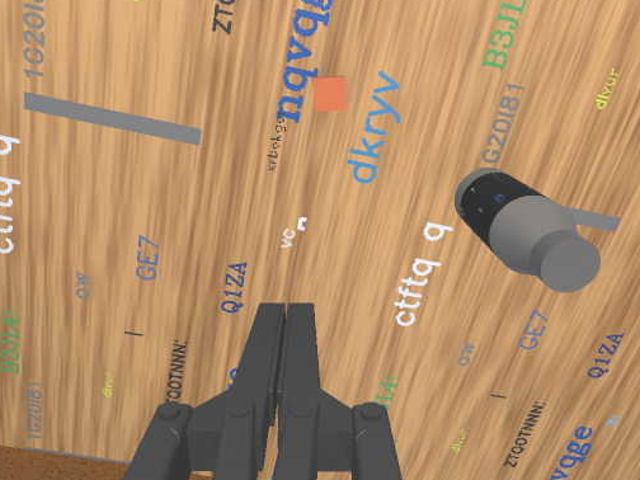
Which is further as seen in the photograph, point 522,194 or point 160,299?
point 160,299

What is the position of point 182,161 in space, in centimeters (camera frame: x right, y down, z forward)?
(-10.0, -5.7, 32.6)

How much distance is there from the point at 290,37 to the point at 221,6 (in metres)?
0.048

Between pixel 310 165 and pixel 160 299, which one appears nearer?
pixel 310 165

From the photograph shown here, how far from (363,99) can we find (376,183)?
61 millimetres

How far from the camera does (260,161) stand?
0.327m

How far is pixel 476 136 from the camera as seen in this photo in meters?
0.323

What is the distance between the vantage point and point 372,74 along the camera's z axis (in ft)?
1.003

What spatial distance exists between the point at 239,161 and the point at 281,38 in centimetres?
8.9

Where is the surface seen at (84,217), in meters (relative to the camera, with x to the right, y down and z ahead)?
(-0.179, -0.017, 0.341)

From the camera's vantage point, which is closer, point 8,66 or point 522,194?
point 522,194

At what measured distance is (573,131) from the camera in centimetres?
32.3

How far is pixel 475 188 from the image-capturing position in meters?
0.310

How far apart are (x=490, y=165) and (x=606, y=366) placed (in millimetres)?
219

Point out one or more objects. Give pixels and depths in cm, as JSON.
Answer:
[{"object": "bottle", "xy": [526, 230], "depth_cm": 24.7}, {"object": "cube", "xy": [329, 93], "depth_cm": 29.0}]

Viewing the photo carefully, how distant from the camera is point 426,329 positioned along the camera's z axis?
0.384 m

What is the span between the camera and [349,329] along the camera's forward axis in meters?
0.382

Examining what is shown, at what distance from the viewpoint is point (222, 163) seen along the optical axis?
1.073 feet
